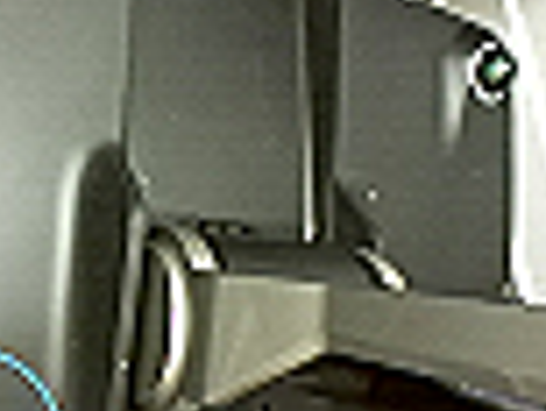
Question: As seen in the photo, which lies farther from the camera: the point at x=322, y=109 or the point at x=499, y=159?
Answer: point at x=499, y=159

Question: How far back from the lens is the point at x=308, y=131 in m? Leave out the unit.
Answer: 0.549

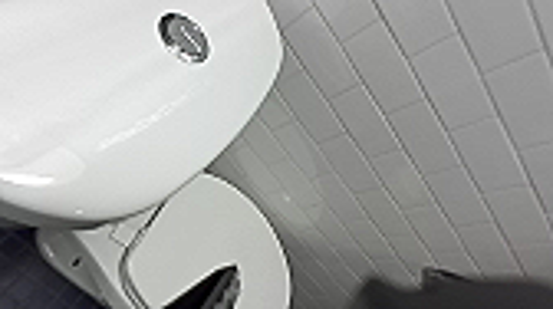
Question: As seen in the photo, which lies farther from the camera: the flush button seen at x=182, y=37 or the lid seen at x=209, y=241?
Answer: lid

Question: How far back from the lens is the point at x=146, y=126 in m? Leave out the unit.
Answer: 0.264

